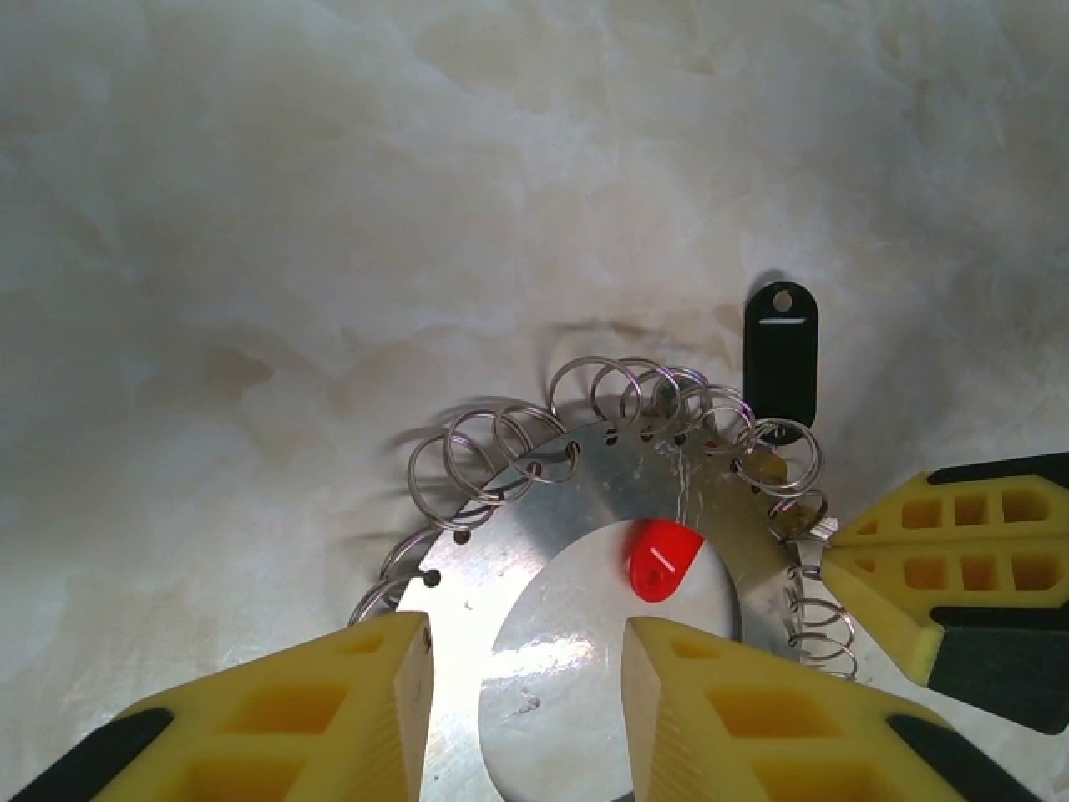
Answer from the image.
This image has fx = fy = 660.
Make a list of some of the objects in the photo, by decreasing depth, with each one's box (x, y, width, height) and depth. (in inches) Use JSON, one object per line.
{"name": "metal key ring", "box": [733, 418, 90, 80], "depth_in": 8.0}
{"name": "black plastic tag", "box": [743, 281, 75, 163], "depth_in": 7.7}
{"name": "metal key ring", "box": [700, 386, 57, 63], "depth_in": 7.7}
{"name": "metal key ring", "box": [680, 383, 75, 46], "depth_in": 7.4}
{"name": "metal key ring", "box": [653, 366, 57, 60], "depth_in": 7.3}
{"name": "red plastic tag", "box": [628, 520, 75, 83], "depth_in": 7.0}
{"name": "metal ring plate", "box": [399, 423, 401, 379], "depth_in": 6.9}
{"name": "metal key ring", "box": [491, 403, 89, 82], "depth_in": 6.5}
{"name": "metal key ring", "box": [443, 409, 90, 97], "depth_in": 6.3}
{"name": "metal key ring", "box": [408, 433, 86, 98], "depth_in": 6.2}
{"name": "metal key ring", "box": [379, 526, 64, 55], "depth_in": 5.9}
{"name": "metal key ring", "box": [347, 570, 77, 57], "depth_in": 5.9}

